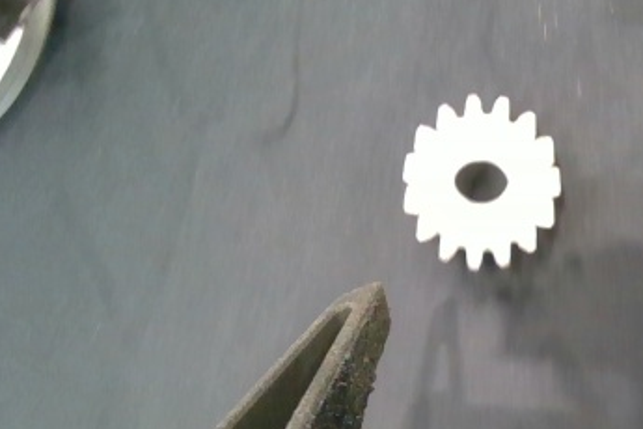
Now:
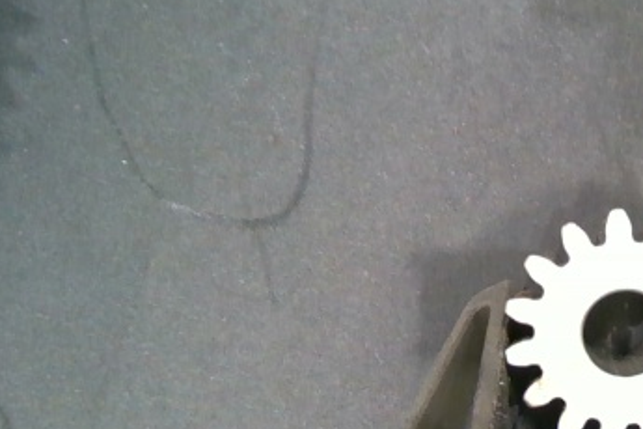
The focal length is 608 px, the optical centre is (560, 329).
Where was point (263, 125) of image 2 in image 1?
[267, 72]
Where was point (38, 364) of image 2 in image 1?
[123, 243]
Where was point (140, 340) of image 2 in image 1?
[189, 223]
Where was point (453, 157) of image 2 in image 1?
[392, 86]
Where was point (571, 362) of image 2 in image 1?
[457, 199]
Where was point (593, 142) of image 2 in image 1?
[486, 70]
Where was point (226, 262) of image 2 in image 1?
[244, 166]
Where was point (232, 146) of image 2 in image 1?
[246, 87]
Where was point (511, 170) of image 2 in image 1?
[431, 93]
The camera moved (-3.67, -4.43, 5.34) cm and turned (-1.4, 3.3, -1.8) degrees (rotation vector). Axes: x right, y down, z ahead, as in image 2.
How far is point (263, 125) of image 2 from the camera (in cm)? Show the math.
Match in image 1: (267, 72)
Lens distortion: small
Corrected for the turn = (267, 72) rotated by (1.4, -3.3, 1.8) degrees = (228, 36)
Shift in y = 36 - 125 = -89 px
Pixels from centre = 36 - 329 = -293 px
Depth = (focal length * move down - pixels from centre * move ahead) / shift = (608 * (-4.43) - (-293) * 5.34) / (-89) = (-2693.44 - (-1564.62)) / (-89) = -1128.82 / (-89) = 12.7 cm
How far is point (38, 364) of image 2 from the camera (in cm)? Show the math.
Match in image 1: (123, 243)
Lens distortion: small
Corrected for the turn = (123, 243) rotated by (1.4, -3.3, 1.8) degrees = (69, 209)
Shift in y = 209 - 364 = -155 px
Pixels from centre = 209 - 329 = -120 px
Depth = (focal length * move down - pixels from centre * move ahead) / shift = (608 * (-4.43) - (-120) * 5.34) / (-155) = (-2693.44 - (-640.8)) / (-155) = -2052.64 / (-155) = 13.2 cm
